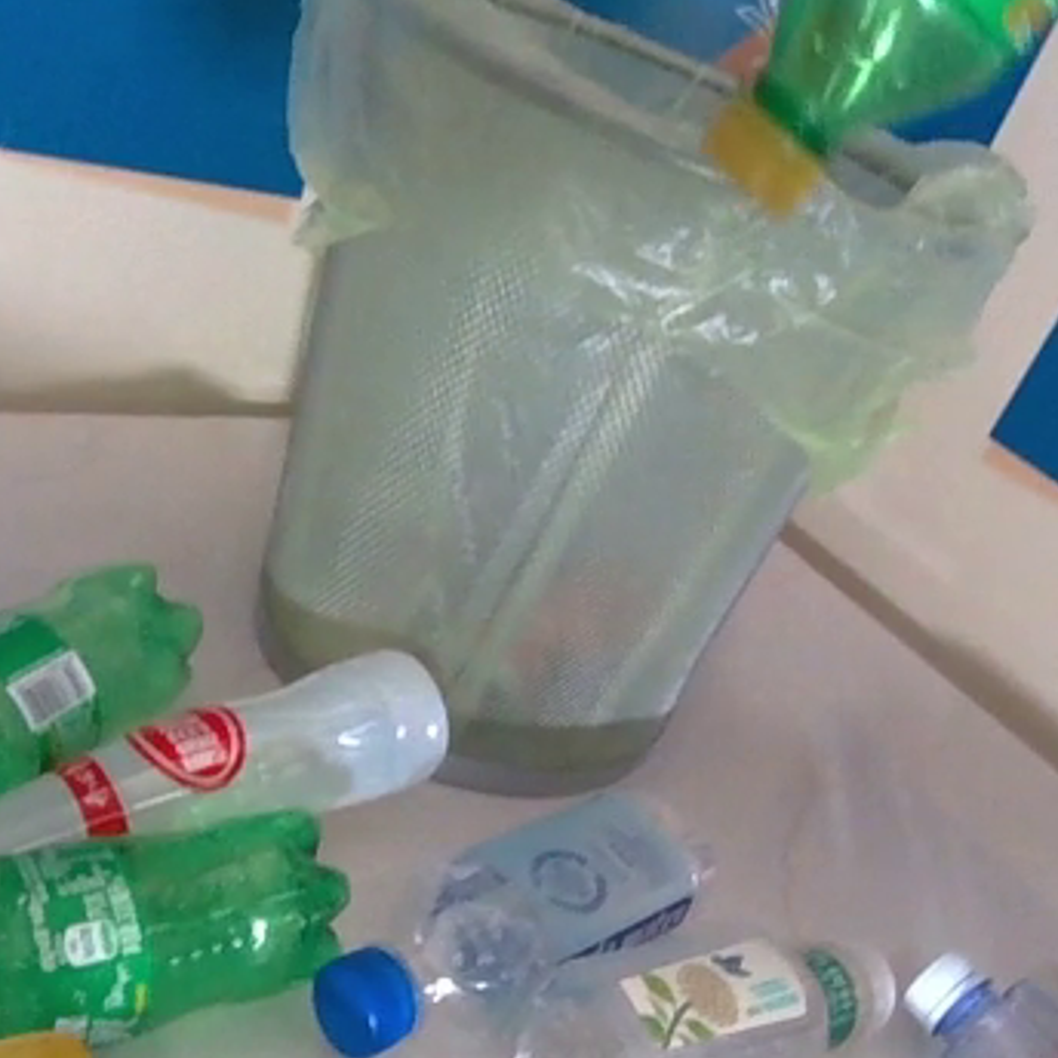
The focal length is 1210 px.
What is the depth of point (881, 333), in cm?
41.4
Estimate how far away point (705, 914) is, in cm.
51.8
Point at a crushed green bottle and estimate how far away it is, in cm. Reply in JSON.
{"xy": [13, 693], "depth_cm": 39.5}
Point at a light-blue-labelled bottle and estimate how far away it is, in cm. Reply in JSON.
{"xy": [607, 875], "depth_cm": 42.9}
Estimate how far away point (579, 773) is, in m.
0.541
